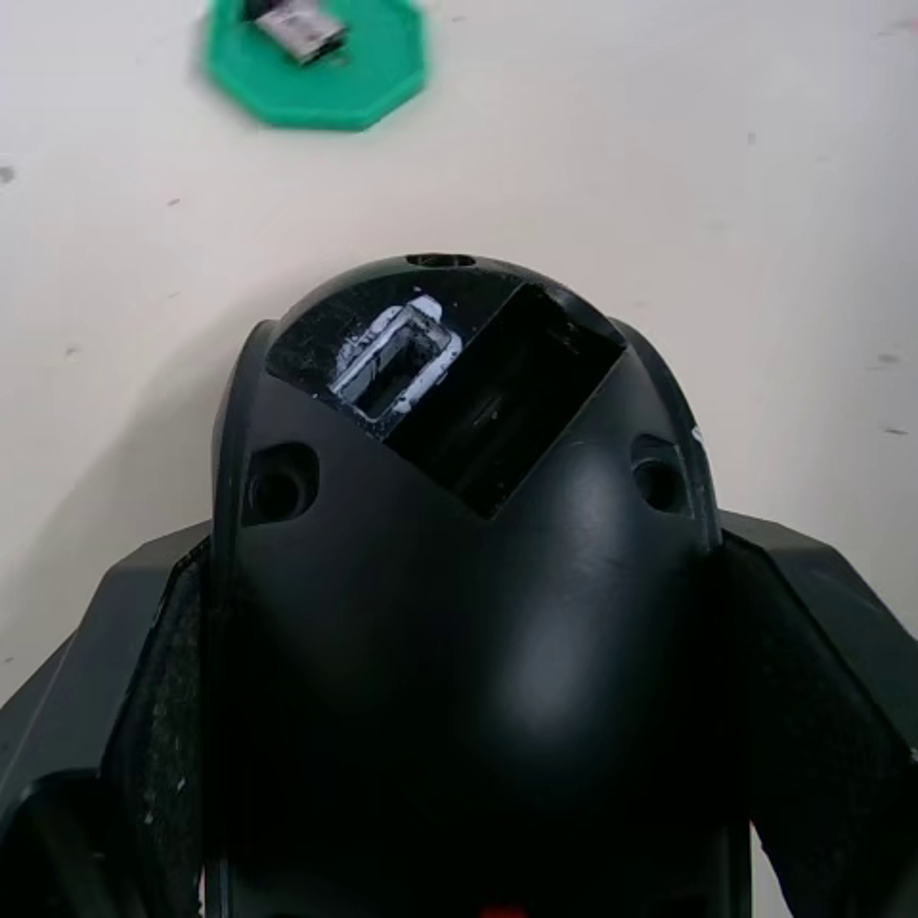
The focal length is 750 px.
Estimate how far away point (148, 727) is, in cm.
6.1
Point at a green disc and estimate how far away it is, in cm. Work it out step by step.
Location: (356, 85)
Edges: (209, 65), (425, 65)
Span in the image = 425 - 209 = 216 px
Physical span ≈ 4.6 cm
Distance from the camera = focal length * physical span / span in the image = 750 * 4.6 / 216 = 16.0 cm
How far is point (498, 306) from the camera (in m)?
0.094
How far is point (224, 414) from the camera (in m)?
0.088
